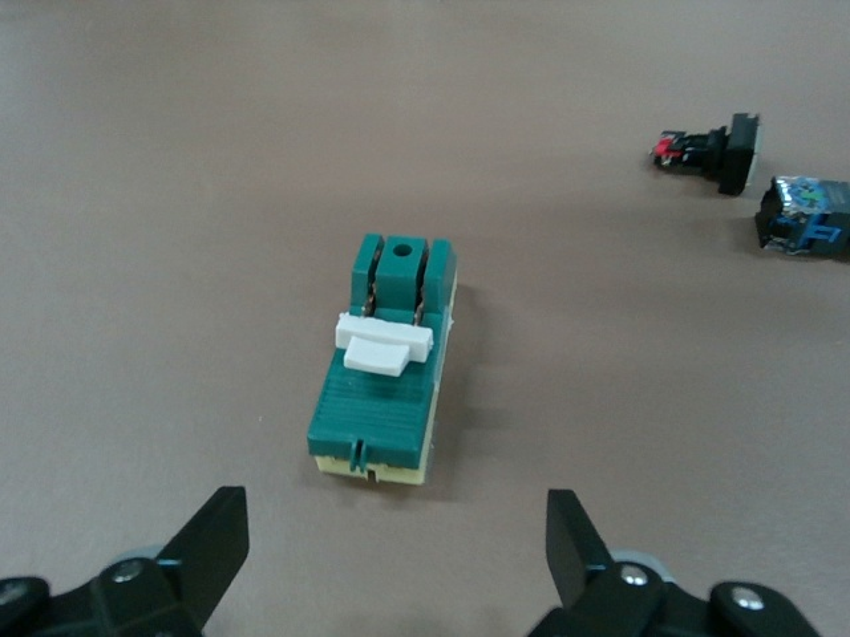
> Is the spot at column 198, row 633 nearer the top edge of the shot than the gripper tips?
No.
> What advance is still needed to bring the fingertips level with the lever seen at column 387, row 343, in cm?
4.1 cm.
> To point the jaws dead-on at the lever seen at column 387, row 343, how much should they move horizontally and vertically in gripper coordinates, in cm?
Left: 0.6 cm; up: 5.2 cm.
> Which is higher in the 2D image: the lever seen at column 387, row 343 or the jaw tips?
The lever seen at column 387, row 343.
